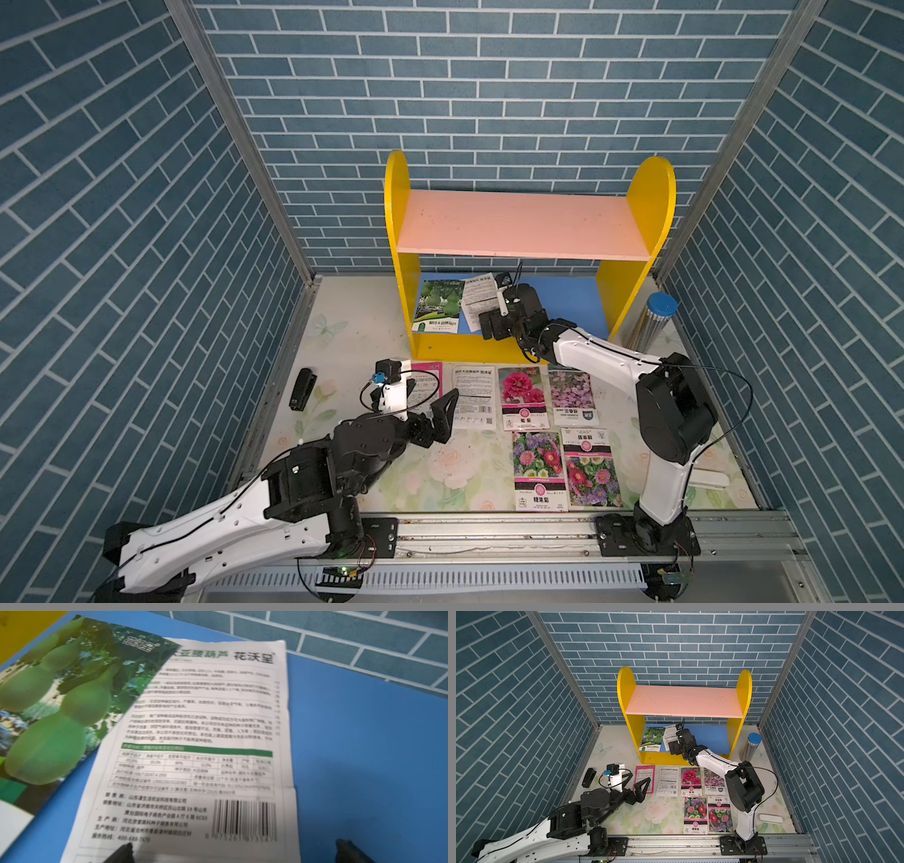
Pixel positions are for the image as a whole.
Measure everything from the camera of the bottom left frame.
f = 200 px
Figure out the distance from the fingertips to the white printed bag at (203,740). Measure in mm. My estimate: 58 mm.
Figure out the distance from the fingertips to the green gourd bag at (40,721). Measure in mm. My estimate: 138 mm.
